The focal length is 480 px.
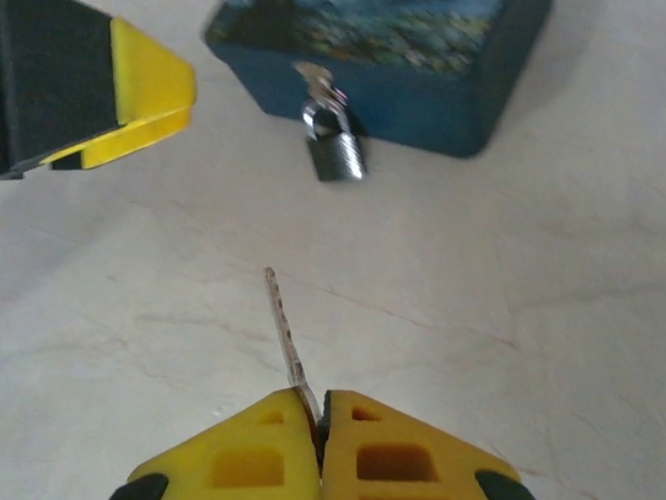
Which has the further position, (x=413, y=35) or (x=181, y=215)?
(x=181, y=215)

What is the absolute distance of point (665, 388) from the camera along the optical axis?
0.205 meters

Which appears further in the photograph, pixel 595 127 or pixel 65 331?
pixel 65 331

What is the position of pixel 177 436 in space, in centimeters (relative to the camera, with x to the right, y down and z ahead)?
(-8.9, 10.7, 27.5)

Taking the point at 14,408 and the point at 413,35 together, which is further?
the point at 14,408

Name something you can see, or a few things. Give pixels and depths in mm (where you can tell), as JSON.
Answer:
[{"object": "key", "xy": [288, 331]}, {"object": "tin", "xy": [415, 17], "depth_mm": 230}]

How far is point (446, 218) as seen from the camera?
0.879 ft

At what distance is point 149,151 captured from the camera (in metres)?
0.379

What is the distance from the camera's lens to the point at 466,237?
0.852 ft

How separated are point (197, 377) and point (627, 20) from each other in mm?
321

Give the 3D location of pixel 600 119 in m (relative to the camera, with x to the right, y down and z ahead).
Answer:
(0.141, -0.069, 0.258)

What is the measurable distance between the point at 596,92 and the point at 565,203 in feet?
0.226

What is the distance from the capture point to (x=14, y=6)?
0.136m

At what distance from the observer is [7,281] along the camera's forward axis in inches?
15.01

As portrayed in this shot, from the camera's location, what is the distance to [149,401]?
29.0 cm

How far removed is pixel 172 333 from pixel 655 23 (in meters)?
0.332

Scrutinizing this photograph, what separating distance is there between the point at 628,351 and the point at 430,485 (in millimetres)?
193

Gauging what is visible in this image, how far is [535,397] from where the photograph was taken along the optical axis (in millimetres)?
220
